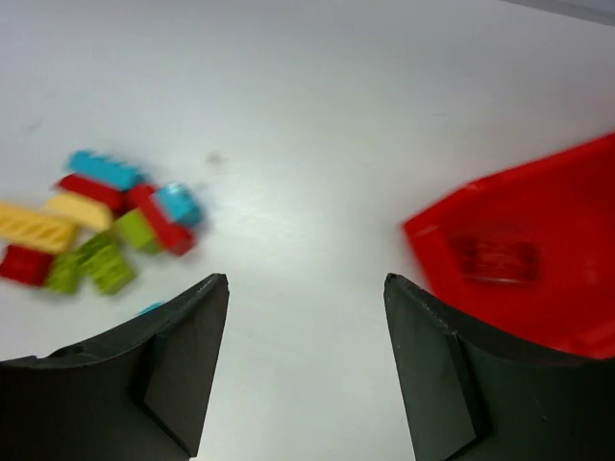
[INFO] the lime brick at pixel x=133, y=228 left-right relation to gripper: Left
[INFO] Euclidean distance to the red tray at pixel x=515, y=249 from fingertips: 23.6 cm
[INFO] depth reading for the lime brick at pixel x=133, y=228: 30.6 cm
